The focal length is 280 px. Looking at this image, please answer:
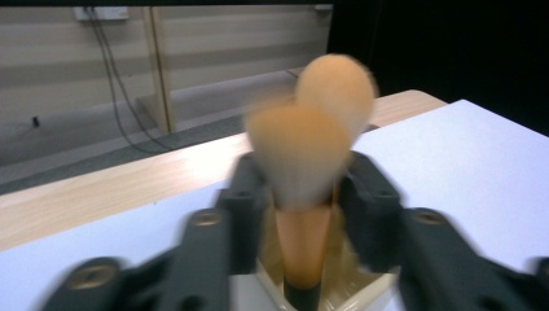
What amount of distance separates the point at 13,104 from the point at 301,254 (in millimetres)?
1347

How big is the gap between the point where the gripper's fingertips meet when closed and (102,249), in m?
0.207

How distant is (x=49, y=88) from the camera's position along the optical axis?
3.468 ft

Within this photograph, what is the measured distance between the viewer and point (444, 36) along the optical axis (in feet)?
3.485

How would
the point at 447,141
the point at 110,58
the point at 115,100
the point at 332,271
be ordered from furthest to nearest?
the point at 115,100
the point at 110,58
the point at 447,141
the point at 332,271

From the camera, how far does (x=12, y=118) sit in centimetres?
104.1

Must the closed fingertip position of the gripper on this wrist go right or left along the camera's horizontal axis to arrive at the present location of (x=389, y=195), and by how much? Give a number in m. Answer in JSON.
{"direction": "right", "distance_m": 0.021}

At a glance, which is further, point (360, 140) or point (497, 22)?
point (497, 22)

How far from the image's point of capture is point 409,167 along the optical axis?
0.366m

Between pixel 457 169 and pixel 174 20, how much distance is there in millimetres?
1233

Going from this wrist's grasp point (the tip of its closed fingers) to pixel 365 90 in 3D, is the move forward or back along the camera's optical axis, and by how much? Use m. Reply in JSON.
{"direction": "forward", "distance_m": 0.026}

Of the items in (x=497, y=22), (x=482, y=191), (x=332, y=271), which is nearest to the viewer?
(x=332, y=271)

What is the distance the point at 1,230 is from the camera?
261mm

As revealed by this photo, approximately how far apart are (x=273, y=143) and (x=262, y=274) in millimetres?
46

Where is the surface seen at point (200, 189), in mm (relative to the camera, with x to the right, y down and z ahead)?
(-80, 36, 299)

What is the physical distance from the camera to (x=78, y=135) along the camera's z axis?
54.15 inches

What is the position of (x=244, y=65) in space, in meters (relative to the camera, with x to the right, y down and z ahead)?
(-0.170, -0.497, 1.548)

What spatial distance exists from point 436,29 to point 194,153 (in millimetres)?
1127

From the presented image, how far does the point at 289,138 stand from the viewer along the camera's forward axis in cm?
8.4

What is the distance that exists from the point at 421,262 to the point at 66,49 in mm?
1315

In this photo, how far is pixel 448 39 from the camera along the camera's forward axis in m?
1.053

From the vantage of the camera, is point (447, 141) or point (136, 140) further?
point (136, 140)

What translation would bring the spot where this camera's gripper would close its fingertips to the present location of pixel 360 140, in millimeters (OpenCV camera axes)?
(114, -29, 293)

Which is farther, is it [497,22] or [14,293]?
[497,22]

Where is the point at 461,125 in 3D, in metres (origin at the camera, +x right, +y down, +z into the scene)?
(0.320, -0.052, 0.478)

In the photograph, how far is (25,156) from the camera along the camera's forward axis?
122.6cm

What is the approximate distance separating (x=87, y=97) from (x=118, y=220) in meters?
1.132
